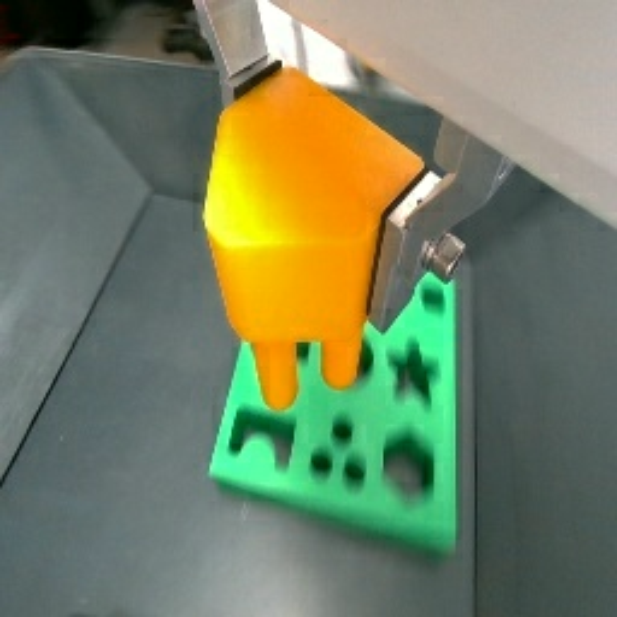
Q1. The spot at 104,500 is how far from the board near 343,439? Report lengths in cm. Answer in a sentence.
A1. A string stretched from the board near 343,439 to the spot at 104,500 would measure 25.8 cm.

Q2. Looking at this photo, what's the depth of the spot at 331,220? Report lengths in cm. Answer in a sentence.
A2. Along the camera's viewing axis, the spot at 331,220 is 11.5 cm out.

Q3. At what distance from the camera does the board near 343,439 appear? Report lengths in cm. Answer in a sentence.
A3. The image puts the board near 343,439 at a depth of 39.5 cm.

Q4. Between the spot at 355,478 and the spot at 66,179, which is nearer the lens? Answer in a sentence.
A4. Out of the spot at 66,179 and the spot at 355,478, closest to the camera is the spot at 355,478.

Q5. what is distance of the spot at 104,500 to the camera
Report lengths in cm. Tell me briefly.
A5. The spot at 104,500 sits 39.7 cm from the camera.

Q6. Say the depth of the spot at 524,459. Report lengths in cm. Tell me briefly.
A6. The spot at 524,459 sits 35.9 cm from the camera.

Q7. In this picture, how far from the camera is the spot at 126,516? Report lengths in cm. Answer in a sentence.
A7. Seen from the camera, the spot at 126,516 lies at a depth of 38.9 cm.

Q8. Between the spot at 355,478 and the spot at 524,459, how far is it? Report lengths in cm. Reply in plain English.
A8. Straight-line distance, the spot at 524,459 to the spot at 355,478: 16.2 cm.

